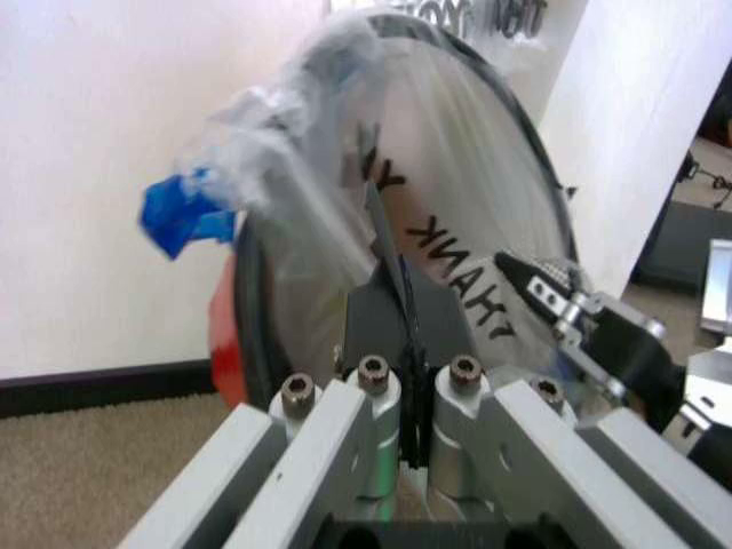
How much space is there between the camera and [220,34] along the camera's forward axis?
0.394 metres

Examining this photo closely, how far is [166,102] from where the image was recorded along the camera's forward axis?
0.407 m

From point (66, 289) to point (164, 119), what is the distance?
0.213m

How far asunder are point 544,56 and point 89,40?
0.531 meters

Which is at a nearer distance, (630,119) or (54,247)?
(54,247)

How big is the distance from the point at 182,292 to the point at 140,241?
0.235 ft

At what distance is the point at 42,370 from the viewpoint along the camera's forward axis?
495 mm

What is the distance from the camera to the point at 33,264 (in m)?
0.440

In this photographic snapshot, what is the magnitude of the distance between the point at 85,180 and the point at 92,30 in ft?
0.402

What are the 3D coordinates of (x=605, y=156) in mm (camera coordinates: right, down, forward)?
(403, -154, 618)

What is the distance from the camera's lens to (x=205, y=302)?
0.514 metres

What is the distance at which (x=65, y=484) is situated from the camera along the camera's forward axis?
0.455 m

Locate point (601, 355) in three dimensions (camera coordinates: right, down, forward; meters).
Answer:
(0.149, 0.036, 0.233)

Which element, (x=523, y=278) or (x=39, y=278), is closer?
(x=523, y=278)

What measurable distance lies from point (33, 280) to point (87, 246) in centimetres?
7.3

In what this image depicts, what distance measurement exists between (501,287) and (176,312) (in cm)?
43.1

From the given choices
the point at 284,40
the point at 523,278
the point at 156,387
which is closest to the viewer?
the point at 523,278

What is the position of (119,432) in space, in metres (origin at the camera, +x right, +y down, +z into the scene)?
(-0.338, 0.159, 0.509)

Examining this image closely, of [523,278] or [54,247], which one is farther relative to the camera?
[54,247]

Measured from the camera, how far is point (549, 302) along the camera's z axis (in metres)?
0.255

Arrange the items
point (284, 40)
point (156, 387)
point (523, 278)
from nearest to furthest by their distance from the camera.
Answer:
point (523, 278), point (284, 40), point (156, 387)

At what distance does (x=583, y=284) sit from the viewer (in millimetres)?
255

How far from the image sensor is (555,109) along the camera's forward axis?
1.827 feet
